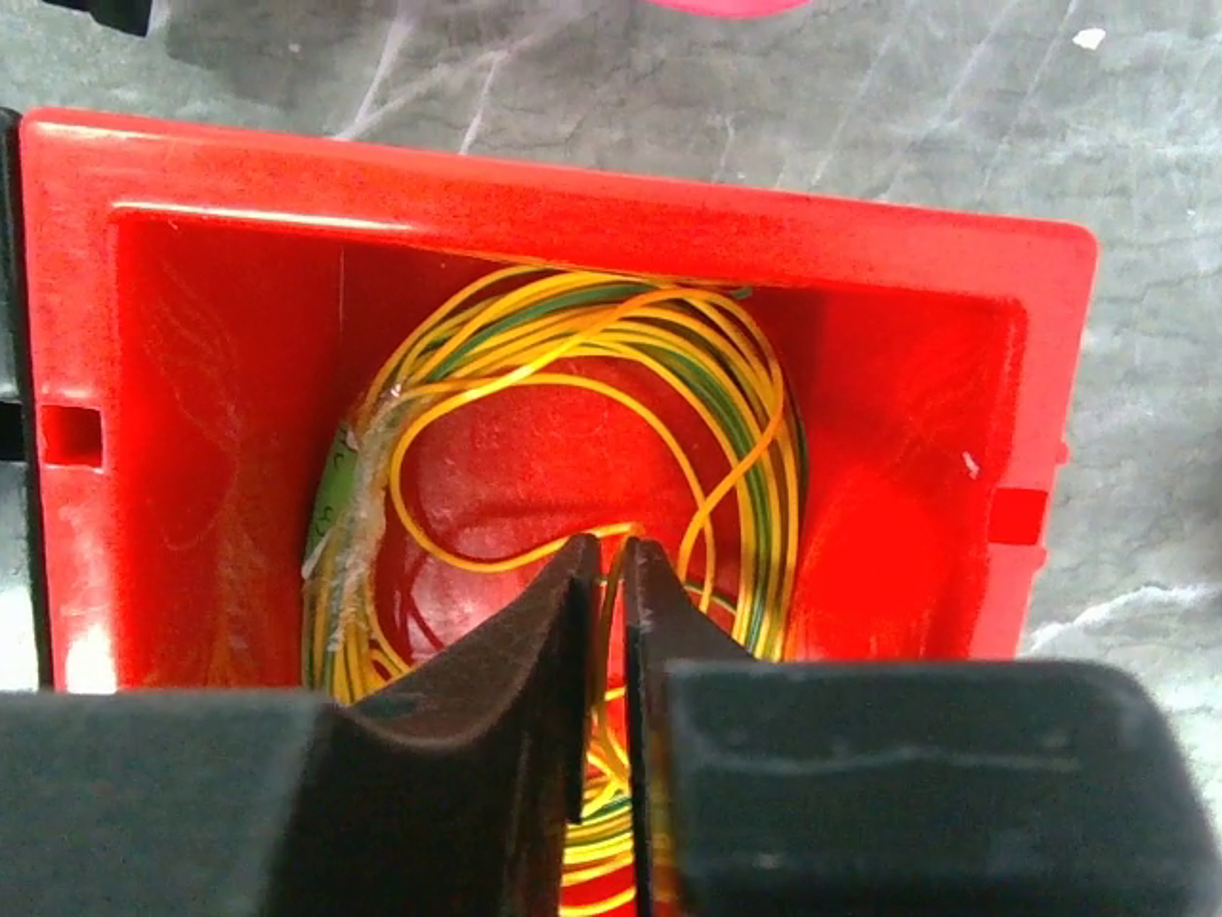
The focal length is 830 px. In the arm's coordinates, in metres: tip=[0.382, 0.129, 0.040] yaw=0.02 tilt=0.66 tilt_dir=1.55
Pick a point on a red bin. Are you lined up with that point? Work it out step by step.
Red bin: at (545, 201)
Spot straight below the gripper: (614, 516)
Gap right in the picture ≈ -0.006 m
Gap up in the picture ≈ 0.058 m
Picture right, in the arm's axes = (cos(yaw), sin(yaw)) = (cos(0.02), sin(0.02)) = (1.000, 0.020)
Picture up, in the arm's axes = (-sin(yaw), cos(yaw)) = (-0.020, 1.000)
Move = gap right × picture right + gap up × picture up = -0.006 × (1.000, 0.020) + 0.058 × (-0.020, 1.000) = (-0.007, 0.058) m
New position = tip + move = (0.382, 0.129) + (-0.007, 0.058) = (0.375, 0.187) m
Distance to move = √((-0.007)² + 0.058²) = 0.058 m
Lined up (within 0.02 m)? 0.058 ≥ 0.02, so no
